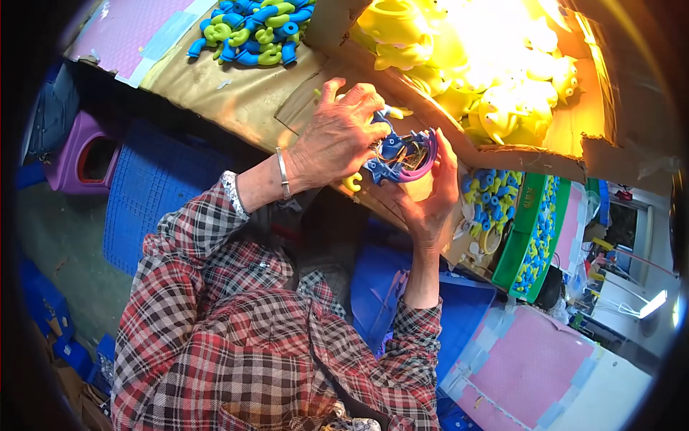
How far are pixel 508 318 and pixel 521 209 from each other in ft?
1.65

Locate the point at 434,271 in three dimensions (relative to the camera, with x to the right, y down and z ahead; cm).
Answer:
(13.5, 7.9, 33.7)

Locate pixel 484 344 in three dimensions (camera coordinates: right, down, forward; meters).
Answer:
(0.583, 0.533, 0.734)

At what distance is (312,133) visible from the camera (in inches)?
8.92

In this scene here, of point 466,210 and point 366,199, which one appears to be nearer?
point 366,199

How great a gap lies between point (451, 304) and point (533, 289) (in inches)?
14.48

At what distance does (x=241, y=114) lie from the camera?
0.26 m

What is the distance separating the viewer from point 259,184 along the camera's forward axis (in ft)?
0.74

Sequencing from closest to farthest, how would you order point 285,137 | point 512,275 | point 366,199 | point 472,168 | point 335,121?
point 335,121, point 285,137, point 366,199, point 472,168, point 512,275

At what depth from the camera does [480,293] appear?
0.76m

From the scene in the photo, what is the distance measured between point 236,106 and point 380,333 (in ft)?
1.90

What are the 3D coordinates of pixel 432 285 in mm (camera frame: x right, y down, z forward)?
(132, 102, 336)

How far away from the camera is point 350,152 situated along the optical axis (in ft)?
0.75

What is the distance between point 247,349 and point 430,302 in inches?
11.60

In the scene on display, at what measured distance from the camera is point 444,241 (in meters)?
0.45

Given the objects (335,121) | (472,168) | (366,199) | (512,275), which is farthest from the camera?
(512,275)

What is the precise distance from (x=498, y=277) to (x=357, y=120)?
587 millimetres

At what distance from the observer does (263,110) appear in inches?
10.55

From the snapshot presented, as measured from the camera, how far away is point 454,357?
71.3 centimetres

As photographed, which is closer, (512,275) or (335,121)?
(335,121)

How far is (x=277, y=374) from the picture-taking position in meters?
0.16

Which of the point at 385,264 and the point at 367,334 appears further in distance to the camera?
the point at 385,264

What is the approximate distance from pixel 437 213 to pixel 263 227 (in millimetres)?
394
